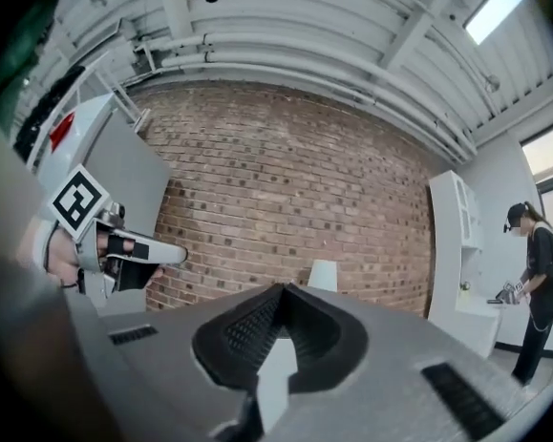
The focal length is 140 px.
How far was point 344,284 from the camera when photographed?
0.791m

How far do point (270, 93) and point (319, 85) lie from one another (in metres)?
0.524

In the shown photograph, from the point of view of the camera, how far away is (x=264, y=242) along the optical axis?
31.25 inches

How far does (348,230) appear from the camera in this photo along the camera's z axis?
2.792 feet

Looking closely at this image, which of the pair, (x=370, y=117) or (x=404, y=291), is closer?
(x=404, y=291)

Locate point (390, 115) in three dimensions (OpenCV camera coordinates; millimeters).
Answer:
(1203, -1129, 1061)

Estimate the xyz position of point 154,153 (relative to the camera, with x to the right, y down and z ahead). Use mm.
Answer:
(-607, -330, 549)

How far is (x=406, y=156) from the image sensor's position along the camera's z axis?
104.1 cm

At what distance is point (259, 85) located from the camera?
1001mm

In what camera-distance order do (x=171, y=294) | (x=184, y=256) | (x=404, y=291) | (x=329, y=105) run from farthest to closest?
(x=329, y=105) → (x=404, y=291) → (x=171, y=294) → (x=184, y=256)

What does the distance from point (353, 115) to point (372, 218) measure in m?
0.965

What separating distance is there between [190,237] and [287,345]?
738mm

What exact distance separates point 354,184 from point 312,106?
2.528 ft

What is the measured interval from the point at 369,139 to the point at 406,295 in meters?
1.326

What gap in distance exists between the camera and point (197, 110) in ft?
2.958

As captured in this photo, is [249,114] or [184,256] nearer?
[184,256]

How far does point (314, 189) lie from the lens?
0.874m

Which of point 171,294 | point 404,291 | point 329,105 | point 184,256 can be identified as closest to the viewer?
point 184,256

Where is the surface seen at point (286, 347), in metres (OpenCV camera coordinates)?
(0.036, 0.527, 0.490)

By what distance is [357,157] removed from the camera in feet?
3.139

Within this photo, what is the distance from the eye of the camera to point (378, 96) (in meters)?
0.883

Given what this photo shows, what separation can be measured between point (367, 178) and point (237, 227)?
0.968m
